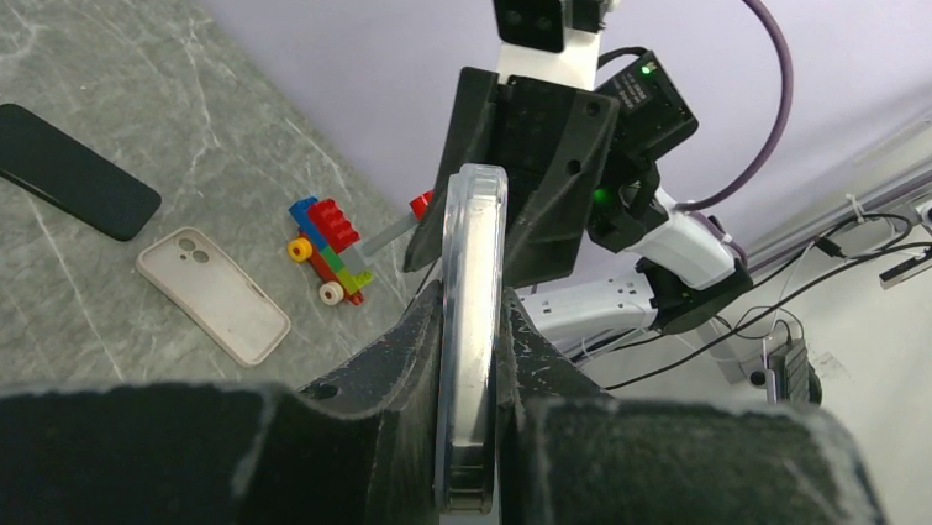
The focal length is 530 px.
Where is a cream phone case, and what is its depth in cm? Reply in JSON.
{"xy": [185, 264], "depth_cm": 53.0}
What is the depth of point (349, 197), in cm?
79.2
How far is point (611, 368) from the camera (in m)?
1.01
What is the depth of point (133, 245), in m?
0.50
